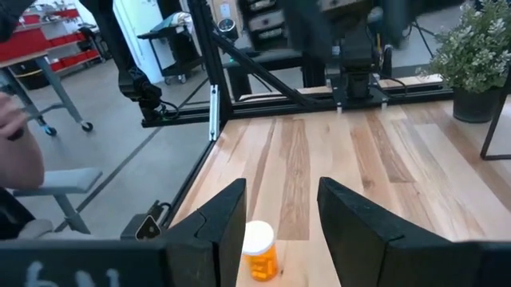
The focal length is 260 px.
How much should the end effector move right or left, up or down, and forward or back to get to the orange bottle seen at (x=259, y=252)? Move 0.01 m left, 0.16 m down and 0.13 m forward.
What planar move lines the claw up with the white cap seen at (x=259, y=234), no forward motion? About 0.01 m left and 0.15 m down.
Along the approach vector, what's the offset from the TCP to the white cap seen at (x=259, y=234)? 0.15 m ahead.
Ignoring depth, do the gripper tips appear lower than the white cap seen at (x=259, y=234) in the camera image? No.
